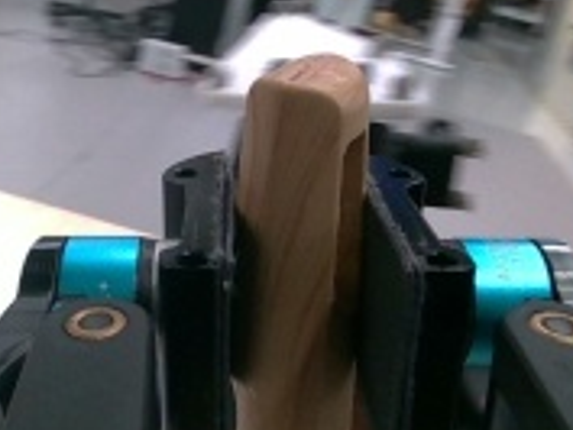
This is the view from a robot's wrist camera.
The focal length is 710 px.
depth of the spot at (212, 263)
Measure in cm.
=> 8.1 cm
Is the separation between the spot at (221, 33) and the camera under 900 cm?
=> Yes
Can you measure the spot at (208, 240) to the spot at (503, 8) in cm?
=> 549.3 cm
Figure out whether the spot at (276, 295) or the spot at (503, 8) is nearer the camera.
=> The spot at (276, 295)
